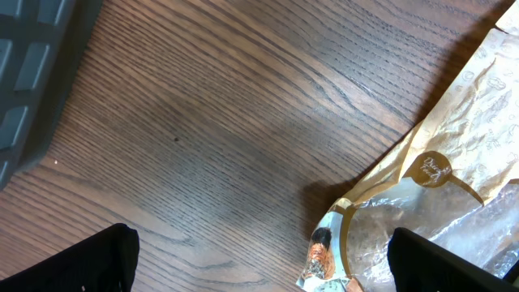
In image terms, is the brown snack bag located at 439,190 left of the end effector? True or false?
false
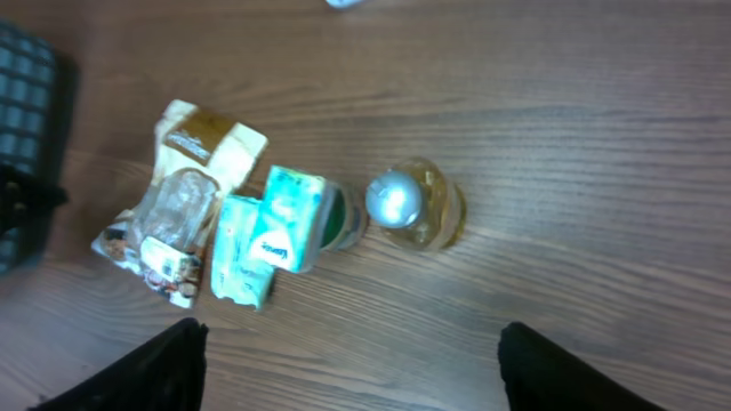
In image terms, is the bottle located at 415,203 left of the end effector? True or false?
false
